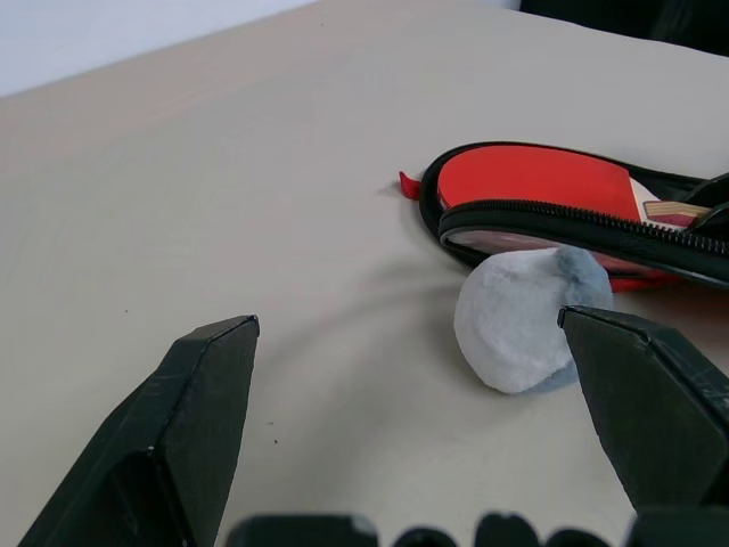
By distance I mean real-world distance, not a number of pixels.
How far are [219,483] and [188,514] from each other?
11 millimetres

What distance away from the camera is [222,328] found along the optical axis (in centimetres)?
8.7

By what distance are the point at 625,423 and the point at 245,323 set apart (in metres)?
0.08

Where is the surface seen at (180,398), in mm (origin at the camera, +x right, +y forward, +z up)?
(-27, 64, -18)

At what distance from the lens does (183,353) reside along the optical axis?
0.07 metres

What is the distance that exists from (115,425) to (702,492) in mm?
81

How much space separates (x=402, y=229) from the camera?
0.951 feet

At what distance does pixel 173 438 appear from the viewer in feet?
0.20

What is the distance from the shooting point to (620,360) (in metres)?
0.08

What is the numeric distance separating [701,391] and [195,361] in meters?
0.07

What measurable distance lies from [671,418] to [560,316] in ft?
0.15

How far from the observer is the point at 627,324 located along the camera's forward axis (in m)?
0.08

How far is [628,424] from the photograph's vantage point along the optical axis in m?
0.08

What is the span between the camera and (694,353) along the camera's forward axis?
70 mm

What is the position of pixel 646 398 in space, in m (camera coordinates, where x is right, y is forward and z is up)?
(0.046, 0.073, -0.020)

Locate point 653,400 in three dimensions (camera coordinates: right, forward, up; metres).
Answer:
(0.046, 0.071, -0.020)

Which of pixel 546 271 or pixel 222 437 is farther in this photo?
pixel 546 271

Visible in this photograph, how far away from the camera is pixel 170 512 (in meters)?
0.06
